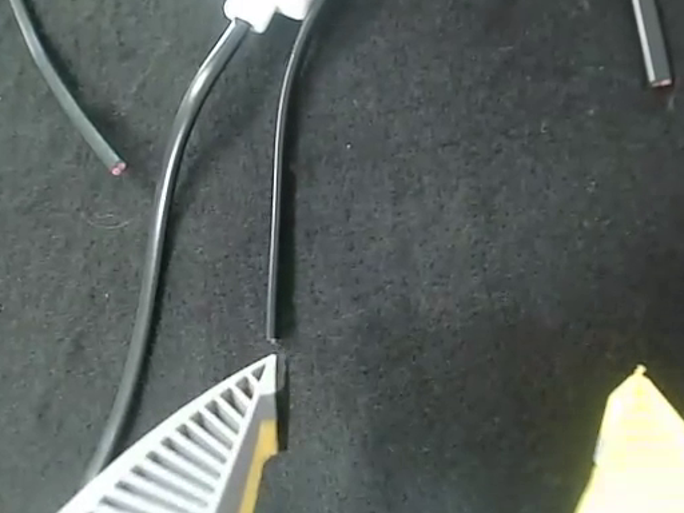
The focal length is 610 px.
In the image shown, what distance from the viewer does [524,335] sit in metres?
0.14

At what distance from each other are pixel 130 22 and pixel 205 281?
7.7cm

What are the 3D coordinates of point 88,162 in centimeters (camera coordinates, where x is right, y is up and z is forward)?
(-7.1, 2.6, 16.8)

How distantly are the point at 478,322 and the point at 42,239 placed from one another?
0.398 ft

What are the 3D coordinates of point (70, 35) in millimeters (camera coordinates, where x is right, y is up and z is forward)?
(-79, 64, 175)

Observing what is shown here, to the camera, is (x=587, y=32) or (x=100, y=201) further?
(x=100, y=201)

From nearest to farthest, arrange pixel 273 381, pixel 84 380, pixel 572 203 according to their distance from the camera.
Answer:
pixel 273 381
pixel 572 203
pixel 84 380

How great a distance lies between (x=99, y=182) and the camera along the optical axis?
16.7 cm

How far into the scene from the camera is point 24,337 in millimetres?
167

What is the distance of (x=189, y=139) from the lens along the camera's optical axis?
16.1cm

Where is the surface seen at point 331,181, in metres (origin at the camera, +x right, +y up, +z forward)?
(-0.003, 0.019, 0.150)

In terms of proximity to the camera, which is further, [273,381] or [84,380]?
[84,380]

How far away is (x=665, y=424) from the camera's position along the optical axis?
104 millimetres

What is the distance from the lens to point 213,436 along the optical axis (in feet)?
0.34

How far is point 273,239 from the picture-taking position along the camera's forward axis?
15.1cm

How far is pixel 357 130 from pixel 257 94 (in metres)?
0.03

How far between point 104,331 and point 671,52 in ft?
0.50

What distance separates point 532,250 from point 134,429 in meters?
0.11

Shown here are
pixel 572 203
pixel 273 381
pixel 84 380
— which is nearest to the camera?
pixel 273 381

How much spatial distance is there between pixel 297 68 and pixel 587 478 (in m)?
0.12

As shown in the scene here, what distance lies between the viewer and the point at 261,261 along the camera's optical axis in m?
0.15

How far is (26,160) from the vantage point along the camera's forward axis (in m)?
0.17
